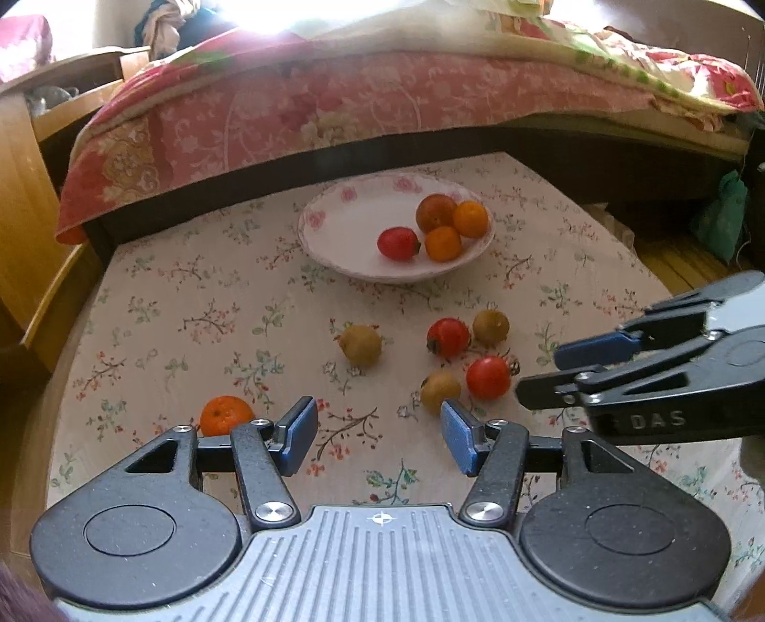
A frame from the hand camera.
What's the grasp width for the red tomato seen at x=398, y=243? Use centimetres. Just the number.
3.7
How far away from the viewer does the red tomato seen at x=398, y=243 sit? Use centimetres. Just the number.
29.7
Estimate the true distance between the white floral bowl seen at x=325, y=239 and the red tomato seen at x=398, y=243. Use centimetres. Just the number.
7.5
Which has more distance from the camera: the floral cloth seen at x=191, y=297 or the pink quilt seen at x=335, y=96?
pink quilt
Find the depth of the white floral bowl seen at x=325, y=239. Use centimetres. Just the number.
32.8
